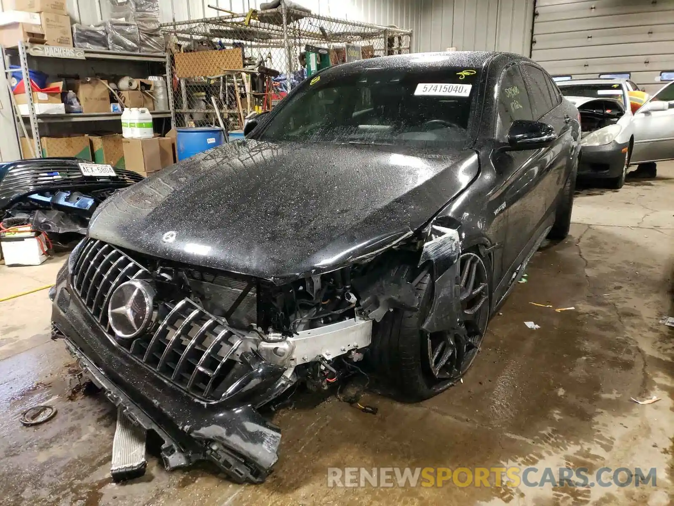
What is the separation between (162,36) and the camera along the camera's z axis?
7.04 metres

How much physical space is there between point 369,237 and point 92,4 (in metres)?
6.64

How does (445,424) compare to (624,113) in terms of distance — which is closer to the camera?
(445,424)

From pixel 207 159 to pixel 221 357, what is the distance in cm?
129

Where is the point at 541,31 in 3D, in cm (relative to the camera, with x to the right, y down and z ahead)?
(489, -529, 1151)

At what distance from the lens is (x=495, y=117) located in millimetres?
2418

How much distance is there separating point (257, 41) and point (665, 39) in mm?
8769

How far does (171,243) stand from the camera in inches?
69.4

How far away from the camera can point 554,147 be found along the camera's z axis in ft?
10.8

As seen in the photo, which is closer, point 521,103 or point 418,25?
point 521,103

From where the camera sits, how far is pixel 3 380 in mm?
2479

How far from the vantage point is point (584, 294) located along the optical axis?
3416 mm

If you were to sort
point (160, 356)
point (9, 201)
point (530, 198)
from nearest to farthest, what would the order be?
1. point (160, 356)
2. point (530, 198)
3. point (9, 201)

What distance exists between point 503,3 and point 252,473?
42.5ft

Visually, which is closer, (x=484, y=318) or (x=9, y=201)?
(x=484, y=318)

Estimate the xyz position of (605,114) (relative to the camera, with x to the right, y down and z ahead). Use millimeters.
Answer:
(3614, -1865, 6465)

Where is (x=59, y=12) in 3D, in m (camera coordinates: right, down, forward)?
(-3.27, -2.82, 5.66)

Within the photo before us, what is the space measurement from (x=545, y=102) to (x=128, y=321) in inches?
125

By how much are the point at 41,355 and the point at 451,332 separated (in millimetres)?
2250

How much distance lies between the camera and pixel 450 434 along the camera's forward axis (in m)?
2.02

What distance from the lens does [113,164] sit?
639cm

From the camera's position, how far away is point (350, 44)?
7789 millimetres

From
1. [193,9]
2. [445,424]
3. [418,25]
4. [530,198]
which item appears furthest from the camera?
[418,25]
